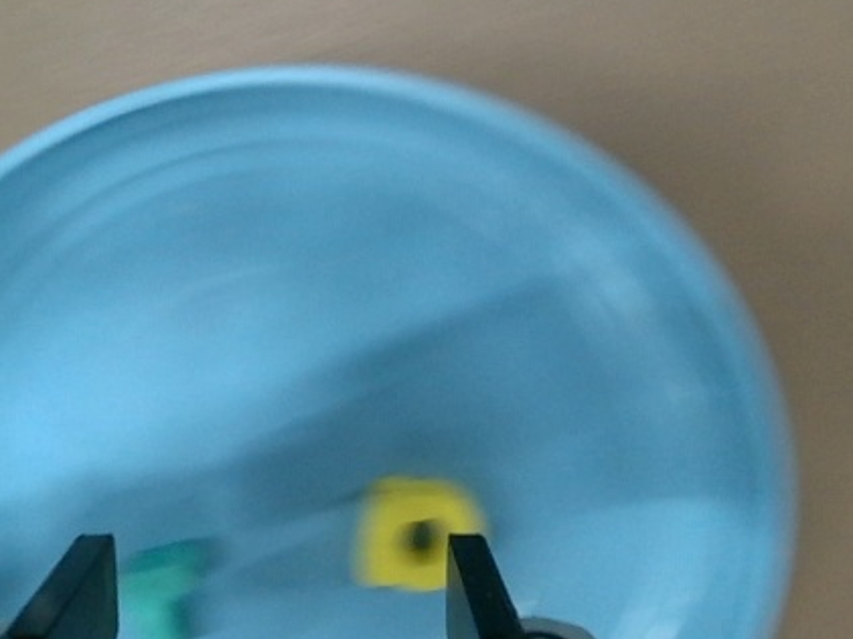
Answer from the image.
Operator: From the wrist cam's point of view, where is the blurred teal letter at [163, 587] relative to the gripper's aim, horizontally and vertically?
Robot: Left by 0.027 m, then down by 0.008 m
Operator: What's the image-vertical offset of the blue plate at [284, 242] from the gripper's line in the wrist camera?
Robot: Up by 0.068 m
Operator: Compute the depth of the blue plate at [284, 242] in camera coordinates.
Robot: 0.160 m
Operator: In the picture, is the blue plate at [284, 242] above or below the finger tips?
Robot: Above
